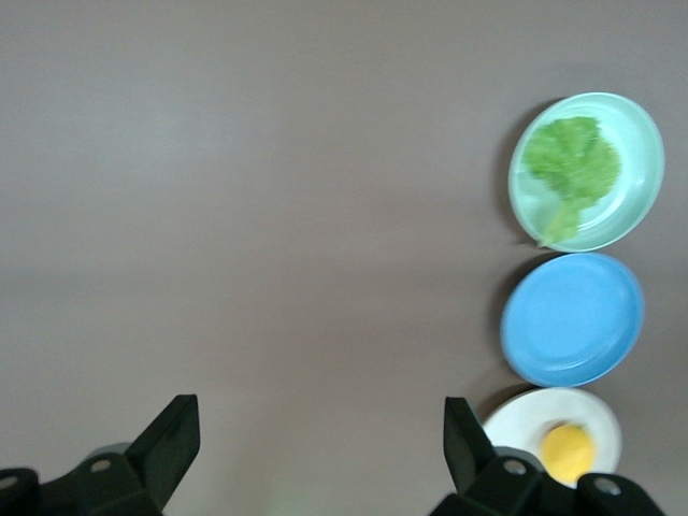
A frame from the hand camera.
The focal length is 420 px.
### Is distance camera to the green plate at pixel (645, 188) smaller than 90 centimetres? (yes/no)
Yes

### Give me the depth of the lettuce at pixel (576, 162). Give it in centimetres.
53 centimetres

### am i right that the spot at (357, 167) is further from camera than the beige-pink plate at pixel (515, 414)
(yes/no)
No

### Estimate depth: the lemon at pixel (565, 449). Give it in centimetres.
60 centimetres

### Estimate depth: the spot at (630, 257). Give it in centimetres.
58 centimetres

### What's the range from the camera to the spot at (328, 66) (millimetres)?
496 millimetres

